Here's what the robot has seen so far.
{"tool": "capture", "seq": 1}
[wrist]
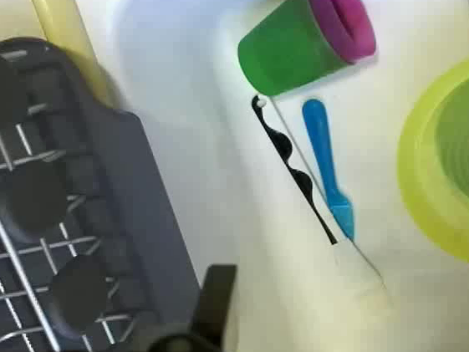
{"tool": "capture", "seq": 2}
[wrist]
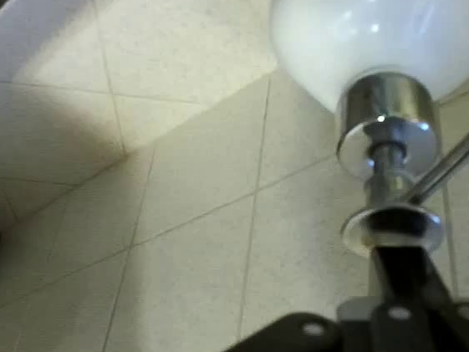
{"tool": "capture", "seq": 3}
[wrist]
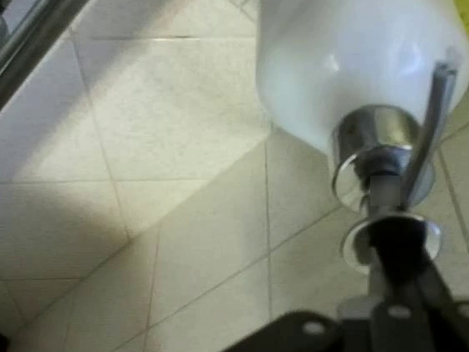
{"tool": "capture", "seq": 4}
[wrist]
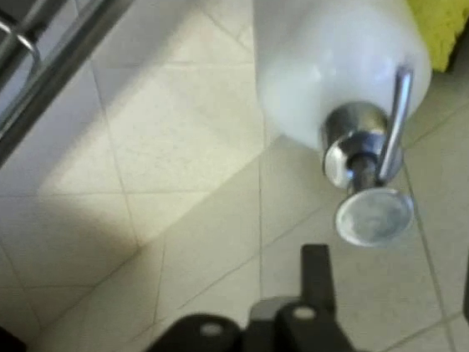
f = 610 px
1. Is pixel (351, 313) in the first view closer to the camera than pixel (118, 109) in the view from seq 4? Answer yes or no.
no
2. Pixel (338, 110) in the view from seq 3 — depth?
around 0.200 meters
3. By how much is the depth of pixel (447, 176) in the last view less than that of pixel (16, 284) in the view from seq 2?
0.209 meters
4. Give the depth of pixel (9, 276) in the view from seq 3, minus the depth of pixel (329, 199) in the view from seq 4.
0.141 meters
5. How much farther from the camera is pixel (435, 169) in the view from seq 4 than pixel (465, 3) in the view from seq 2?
0.113 meters
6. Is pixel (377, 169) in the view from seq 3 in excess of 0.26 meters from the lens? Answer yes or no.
no
